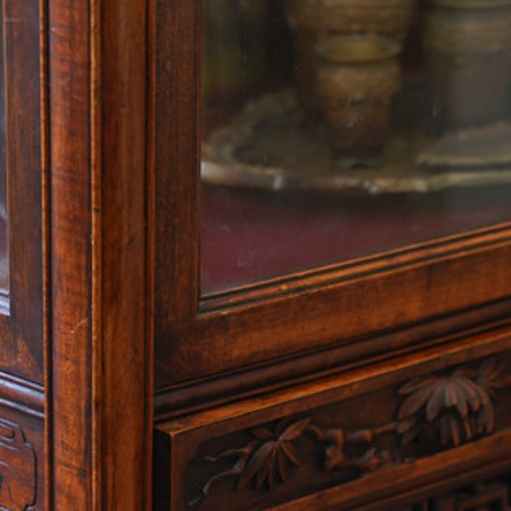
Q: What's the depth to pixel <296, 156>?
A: It's roughly 1.75 metres from the lens.
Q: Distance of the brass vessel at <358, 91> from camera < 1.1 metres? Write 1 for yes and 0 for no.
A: 0
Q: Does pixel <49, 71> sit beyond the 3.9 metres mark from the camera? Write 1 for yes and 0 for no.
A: 0
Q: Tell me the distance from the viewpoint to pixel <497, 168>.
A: The depth is 1.88 metres.
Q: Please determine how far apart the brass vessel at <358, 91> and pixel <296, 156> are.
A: About 0.07 metres apart.
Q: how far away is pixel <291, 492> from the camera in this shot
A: Its depth is about 1.78 metres.
